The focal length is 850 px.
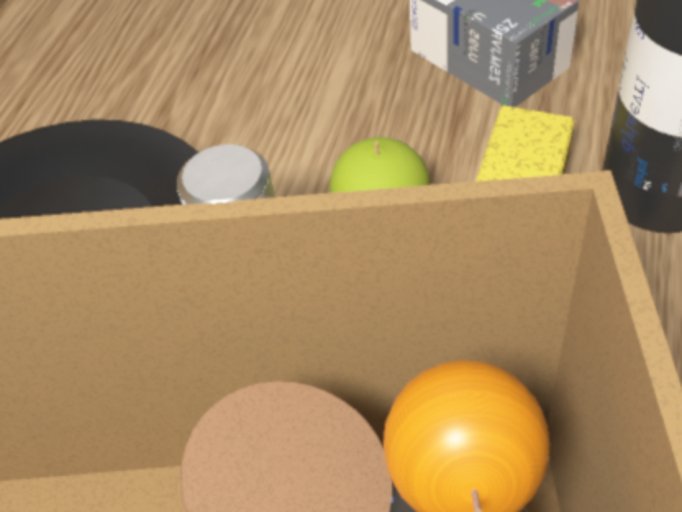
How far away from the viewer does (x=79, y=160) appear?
0.69 m

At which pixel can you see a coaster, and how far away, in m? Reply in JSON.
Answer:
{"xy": [286, 484], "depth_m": 0.358}

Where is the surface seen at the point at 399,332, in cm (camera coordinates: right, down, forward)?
(2.9, 3.7, 41.6)

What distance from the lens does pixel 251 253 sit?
1.199 feet

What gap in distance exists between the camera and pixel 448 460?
0.31 m

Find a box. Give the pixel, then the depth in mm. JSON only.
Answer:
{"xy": [492, 25], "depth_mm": 655}

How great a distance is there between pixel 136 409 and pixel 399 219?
201 mm

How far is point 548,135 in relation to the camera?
0.62m

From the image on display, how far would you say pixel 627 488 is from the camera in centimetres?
32.7

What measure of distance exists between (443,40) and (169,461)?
0.41 metres

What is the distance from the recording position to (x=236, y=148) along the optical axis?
0.50 metres

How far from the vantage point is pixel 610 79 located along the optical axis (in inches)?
27.82

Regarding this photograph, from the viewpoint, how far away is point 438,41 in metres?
0.71

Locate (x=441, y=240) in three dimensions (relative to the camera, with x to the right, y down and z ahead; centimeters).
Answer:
(4.3, -0.7, 36.2)
